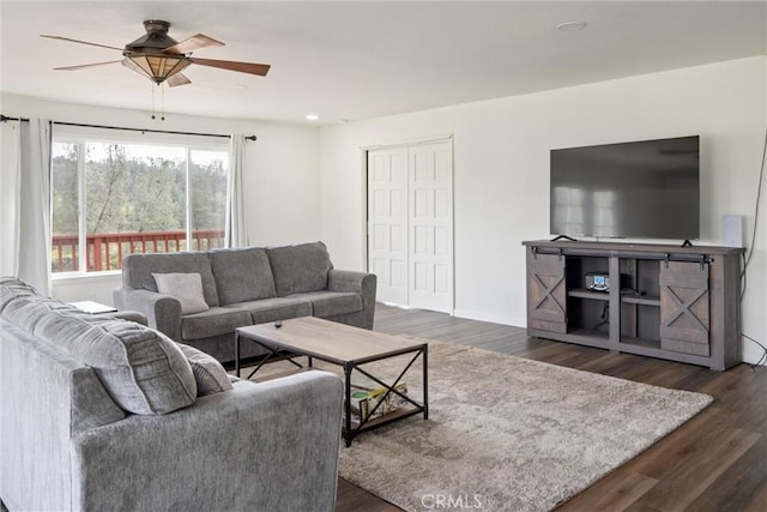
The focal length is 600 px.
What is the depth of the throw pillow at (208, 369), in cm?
206.6
